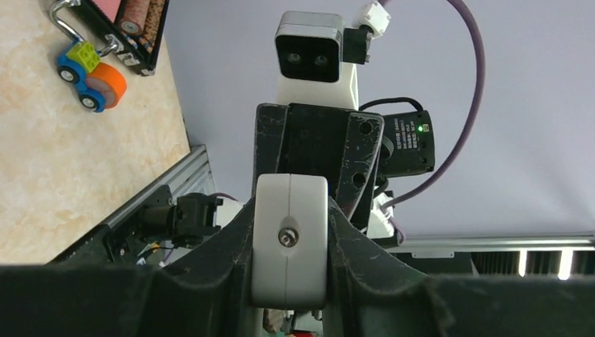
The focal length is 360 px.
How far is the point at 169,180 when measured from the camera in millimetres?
736

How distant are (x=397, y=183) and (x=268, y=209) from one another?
0.815 metres

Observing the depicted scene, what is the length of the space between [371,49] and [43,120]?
1.988 ft

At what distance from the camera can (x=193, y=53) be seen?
0.802 meters

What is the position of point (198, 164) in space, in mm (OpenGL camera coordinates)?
(-244, 9, -873)

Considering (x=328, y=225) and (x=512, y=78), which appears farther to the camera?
(x=512, y=78)

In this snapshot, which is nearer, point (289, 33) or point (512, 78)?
point (289, 33)

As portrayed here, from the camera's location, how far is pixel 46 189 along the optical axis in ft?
1.477

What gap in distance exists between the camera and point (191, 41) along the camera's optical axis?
0.791m

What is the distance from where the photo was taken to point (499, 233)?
885mm

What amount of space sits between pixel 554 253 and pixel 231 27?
0.961 m

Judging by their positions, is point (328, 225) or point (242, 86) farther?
point (242, 86)

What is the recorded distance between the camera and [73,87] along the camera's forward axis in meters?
0.496

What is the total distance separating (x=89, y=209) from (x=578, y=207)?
100.9cm

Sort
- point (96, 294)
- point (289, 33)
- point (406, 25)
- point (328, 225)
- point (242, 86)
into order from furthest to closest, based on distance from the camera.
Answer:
point (242, 86), point (406, 25), point (289, 33), point (328, 225), point (96, 294)

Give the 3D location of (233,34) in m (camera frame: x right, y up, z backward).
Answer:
(-0.143, 0.296, -0.774)

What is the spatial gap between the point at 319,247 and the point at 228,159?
825 millimetres

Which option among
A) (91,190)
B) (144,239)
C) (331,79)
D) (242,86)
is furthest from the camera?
(242,86)

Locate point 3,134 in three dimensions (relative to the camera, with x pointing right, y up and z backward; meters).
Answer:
(-0.336, 0.039, -0.395)

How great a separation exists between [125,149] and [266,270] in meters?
0.590

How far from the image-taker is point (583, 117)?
0.755m

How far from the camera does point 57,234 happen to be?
0.463 meters

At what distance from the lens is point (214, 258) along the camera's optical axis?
0.082 meters
